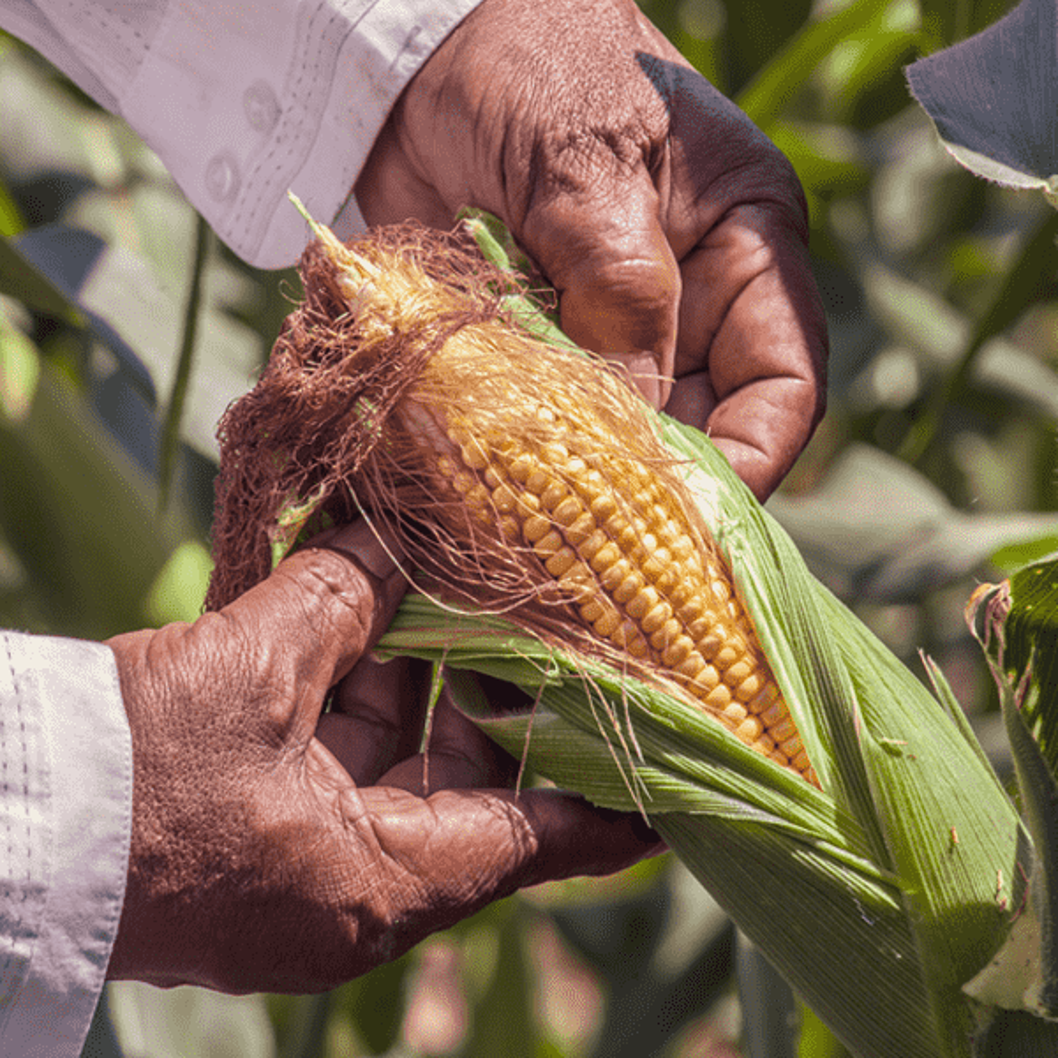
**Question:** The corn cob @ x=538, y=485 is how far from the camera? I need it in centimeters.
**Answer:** Somewhere near 37.0 centimeters.

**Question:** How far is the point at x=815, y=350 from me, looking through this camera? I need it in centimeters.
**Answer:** Estimated at 43.2 centimeters.

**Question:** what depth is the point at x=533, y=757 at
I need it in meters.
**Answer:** Roughly 0.383 meters from the viewpoint.

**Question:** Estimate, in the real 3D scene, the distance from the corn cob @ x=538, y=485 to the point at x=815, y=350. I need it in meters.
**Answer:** About 0.101 meters, straight-line.

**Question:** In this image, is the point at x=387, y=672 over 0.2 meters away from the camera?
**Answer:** Yep.

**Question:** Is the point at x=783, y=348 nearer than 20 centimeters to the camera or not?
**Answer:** Nope.

